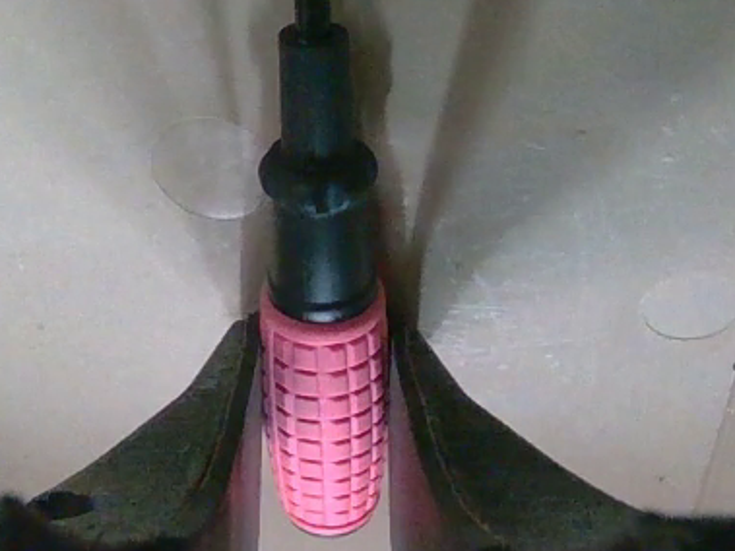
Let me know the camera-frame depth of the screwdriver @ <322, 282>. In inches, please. 4.8 inches
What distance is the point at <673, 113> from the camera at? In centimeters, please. 11.4 centimeters
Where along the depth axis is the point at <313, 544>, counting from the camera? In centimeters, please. 20.4 centimeters
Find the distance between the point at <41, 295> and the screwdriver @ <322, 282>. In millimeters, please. 62 millimeters
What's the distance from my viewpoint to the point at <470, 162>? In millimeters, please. 123 millimeters
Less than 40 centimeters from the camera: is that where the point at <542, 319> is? Yes
